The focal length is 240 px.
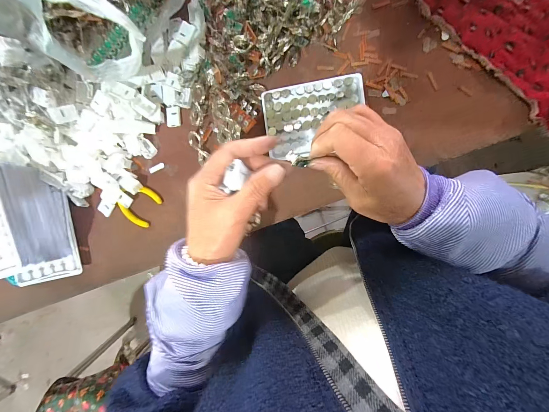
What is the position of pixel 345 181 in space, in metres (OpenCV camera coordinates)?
(0.067, -0.023, 0.227)

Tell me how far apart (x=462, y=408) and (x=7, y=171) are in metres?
0.499

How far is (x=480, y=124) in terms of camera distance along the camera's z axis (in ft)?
0.987

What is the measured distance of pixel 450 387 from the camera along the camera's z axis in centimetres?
17.3

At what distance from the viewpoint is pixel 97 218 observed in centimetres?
35.7

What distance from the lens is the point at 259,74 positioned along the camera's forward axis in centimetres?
32.4

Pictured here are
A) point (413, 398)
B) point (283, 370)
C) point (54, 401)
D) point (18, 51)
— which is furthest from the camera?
point (54, 401)

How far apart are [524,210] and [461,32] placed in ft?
0.741

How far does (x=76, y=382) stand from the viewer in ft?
2.215

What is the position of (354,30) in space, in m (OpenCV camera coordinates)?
(0.105, -0.230, 0.315)

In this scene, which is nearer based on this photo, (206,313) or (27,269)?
(206,313)

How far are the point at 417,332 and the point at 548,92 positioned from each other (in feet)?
1.063

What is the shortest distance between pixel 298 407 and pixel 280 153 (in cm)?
26.1

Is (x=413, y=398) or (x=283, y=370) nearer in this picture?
(x=413, y=398)

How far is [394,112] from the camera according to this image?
12.32 inches

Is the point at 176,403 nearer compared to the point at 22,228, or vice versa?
the point at 176,403

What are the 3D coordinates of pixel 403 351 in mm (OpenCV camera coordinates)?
(111, 124, 205)

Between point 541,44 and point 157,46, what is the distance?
480mm

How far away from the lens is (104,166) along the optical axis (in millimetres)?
328

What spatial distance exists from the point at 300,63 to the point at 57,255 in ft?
1.354

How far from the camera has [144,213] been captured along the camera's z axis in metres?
0.348

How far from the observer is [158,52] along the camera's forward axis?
32.9 centimetres

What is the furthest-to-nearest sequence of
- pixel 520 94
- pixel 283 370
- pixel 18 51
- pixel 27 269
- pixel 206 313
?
pixel 27 269 > pixel 520 94 > pixel 18 51 > pixel 206 313 > pixel 283 370
